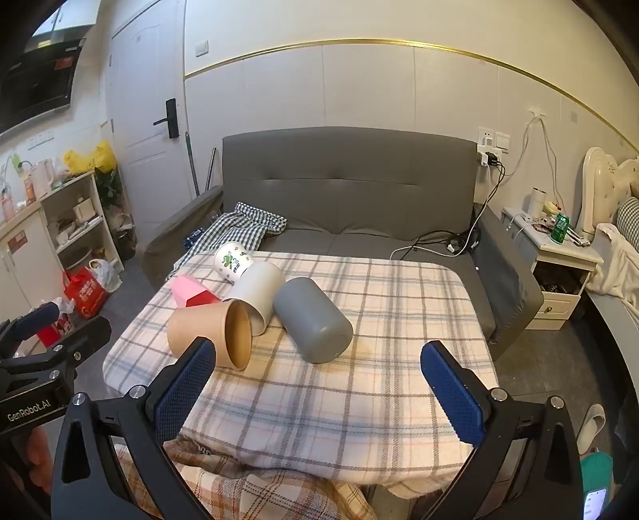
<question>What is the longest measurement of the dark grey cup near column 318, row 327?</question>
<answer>about 0.115 meters</answer>
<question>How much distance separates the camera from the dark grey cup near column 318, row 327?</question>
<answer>about 0.272 meters</answer>
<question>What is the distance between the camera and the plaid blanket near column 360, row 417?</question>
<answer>about 0.231 meters</answer>
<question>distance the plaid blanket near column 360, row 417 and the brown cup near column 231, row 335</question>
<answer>about 0.200 meters</answer>
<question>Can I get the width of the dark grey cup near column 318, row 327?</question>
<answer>about 0.066 meters</answer>
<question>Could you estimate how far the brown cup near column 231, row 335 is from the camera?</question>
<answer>about 0.318 meters</answer>
